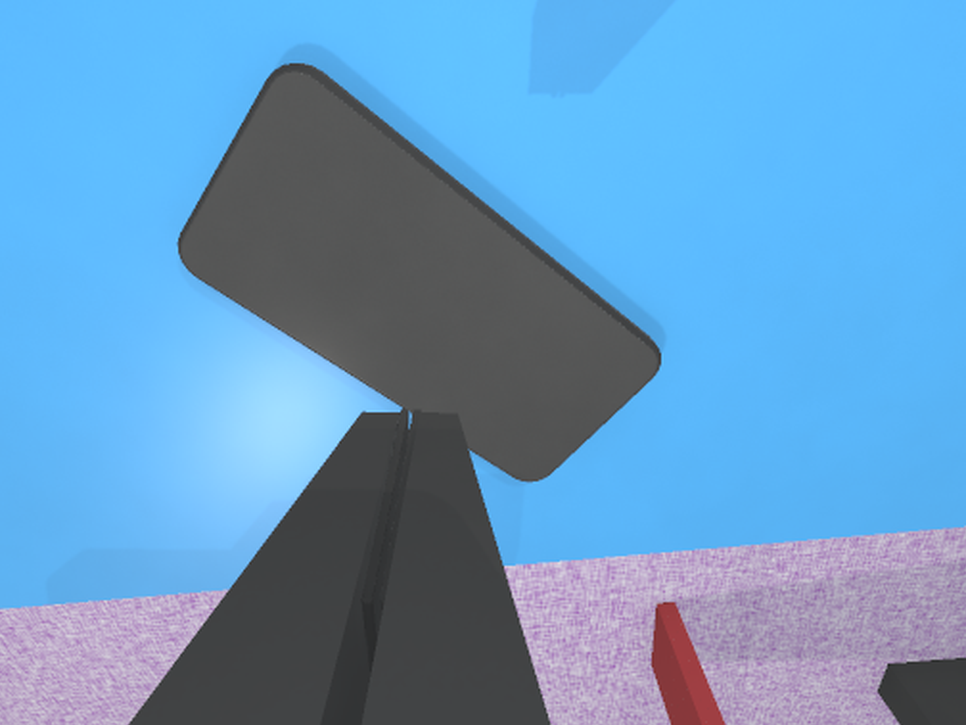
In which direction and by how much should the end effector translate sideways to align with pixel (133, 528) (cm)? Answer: It's 12.4 cm left.
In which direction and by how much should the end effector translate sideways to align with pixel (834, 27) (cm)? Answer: It's 10.6 cm right.
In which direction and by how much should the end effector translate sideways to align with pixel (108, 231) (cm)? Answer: It's 9.9 cm left.
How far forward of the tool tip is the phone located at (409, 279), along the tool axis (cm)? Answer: It's 7.9 cm.
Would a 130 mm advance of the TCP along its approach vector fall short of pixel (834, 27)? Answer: no
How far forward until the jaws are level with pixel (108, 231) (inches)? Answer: About 3.3 in.
